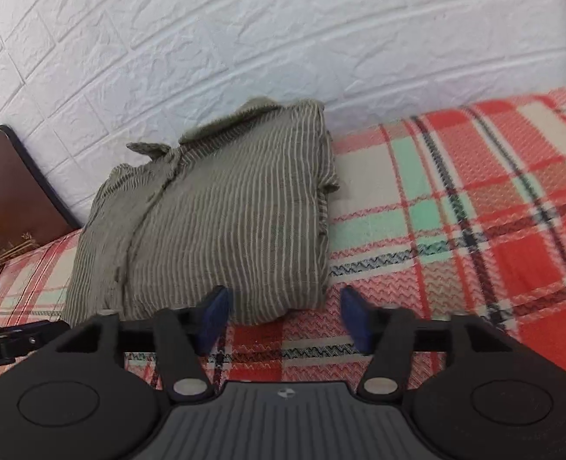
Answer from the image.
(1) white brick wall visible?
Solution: yes
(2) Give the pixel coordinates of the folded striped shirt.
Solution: (226, 220)
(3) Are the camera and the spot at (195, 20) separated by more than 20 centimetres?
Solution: yes
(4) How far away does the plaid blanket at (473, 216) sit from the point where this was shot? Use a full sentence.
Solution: The distance from the camera to the plaid blanket at (473, 216) is 17.7 centimetres.
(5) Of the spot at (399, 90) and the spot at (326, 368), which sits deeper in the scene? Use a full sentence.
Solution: Comparing how far the spot at (399, 90) and the spot at (326, 368) are from the camera, the farther is the spot at (399, 90).
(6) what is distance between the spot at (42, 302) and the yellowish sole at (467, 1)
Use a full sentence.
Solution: This photo doesn't show any yellowish sole.
